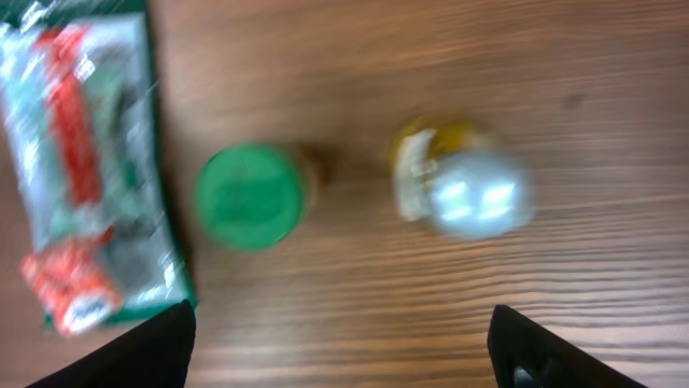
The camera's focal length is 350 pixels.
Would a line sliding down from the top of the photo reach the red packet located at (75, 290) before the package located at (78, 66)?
no
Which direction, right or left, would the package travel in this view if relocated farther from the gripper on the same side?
left
